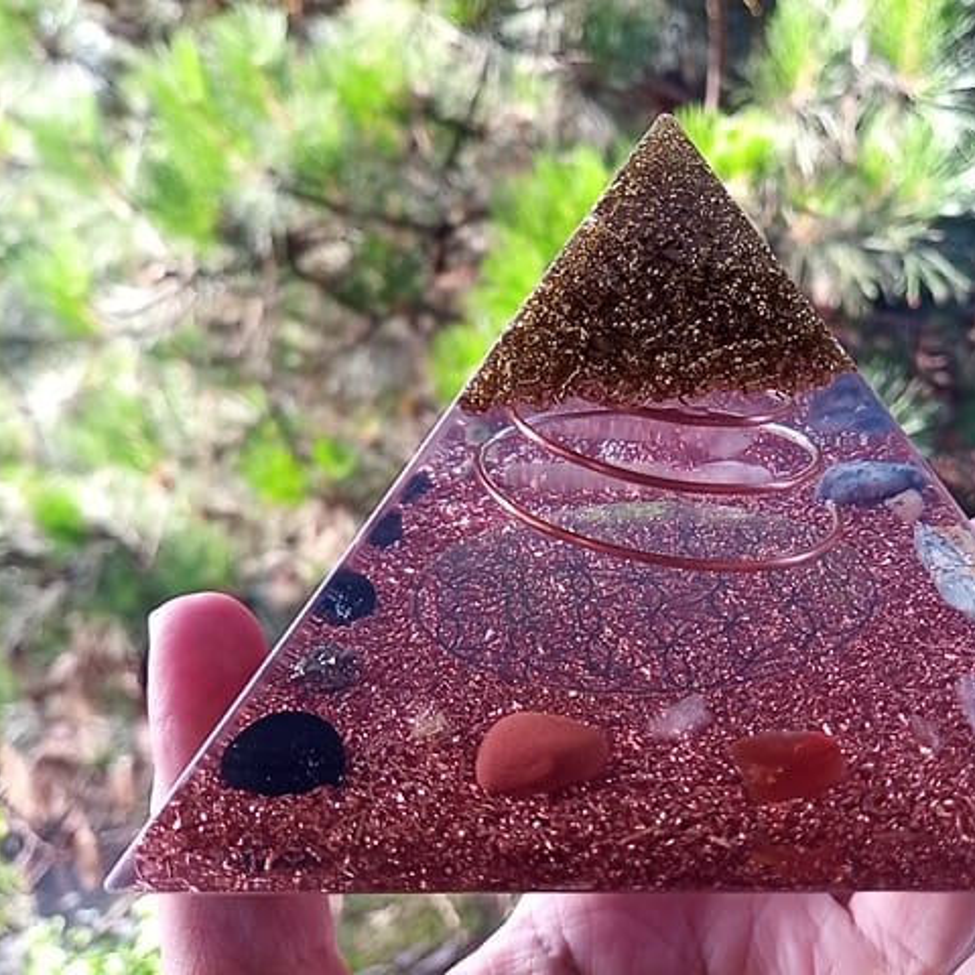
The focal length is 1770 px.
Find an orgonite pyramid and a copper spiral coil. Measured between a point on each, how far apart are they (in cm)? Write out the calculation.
Orgonite pyramid: pixel (671, 630), depth ≈ 25.0 cm
Copper spiral coil: pixel (661, 482), depth ≈ 26.9 cm
Difference in the image plane ≈ 2.1 cm
Depth difference = 26.9 - 25.0 = 1.9 cm
Distance = sqrt(difference in the image plane^2 + depth difference^2) = sqrt(2.1^2 + 1.9^2) = 2.8 cm
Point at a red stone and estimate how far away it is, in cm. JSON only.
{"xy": [539, 754], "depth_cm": 23.2}
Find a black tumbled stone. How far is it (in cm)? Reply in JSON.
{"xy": [285, 756], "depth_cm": 23.1}
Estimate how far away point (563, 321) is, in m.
0.27
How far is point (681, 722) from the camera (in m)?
0.24
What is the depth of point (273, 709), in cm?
23.6
